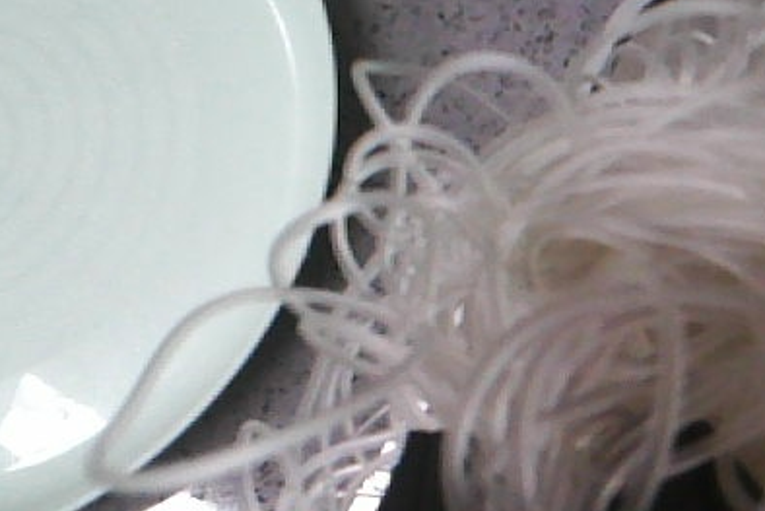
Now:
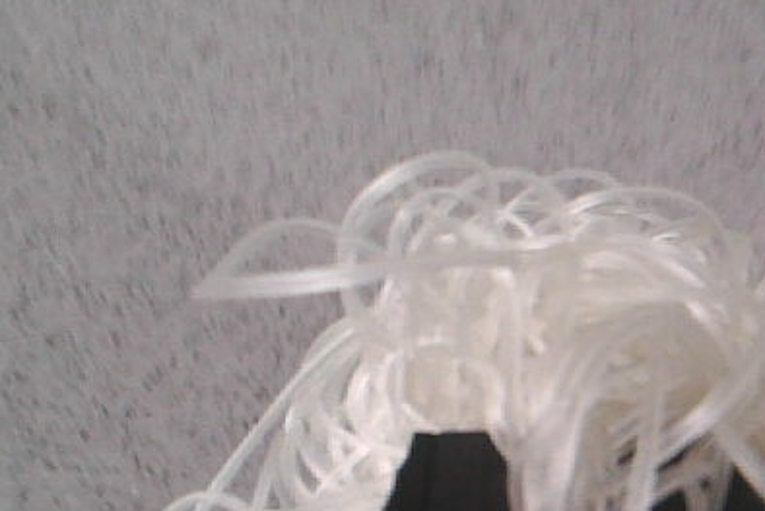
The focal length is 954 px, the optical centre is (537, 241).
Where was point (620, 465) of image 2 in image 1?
moved
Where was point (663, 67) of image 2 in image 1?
out of view
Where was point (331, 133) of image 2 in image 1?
out of view
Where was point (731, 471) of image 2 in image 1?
on the gripper
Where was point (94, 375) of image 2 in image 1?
out of view
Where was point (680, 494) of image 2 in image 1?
on the gripper
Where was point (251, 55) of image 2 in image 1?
out of view
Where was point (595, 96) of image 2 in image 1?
out of view
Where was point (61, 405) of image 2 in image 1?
out of view
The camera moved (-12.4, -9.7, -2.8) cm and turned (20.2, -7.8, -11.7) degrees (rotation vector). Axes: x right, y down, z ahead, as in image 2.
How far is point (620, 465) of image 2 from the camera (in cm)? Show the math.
Match in image 1: it moved, so can't triangulate
Depth ≈ 10.9 cm
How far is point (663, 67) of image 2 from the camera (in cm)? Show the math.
Match in image 1: out of view, so can't triangulate
Depth ≈ 39.9 cm
